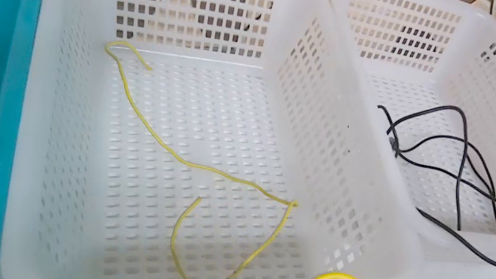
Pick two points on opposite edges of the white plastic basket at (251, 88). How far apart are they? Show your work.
Actual size ~ 26.1 cm
Opposite edges: (22, 117), (397, 176)
Apparent size = sqrt((397 - 22)**2 + (176 - 117)**2) = 380 px
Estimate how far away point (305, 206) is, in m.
0.412
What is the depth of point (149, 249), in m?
0.344
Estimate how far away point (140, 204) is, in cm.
36.2
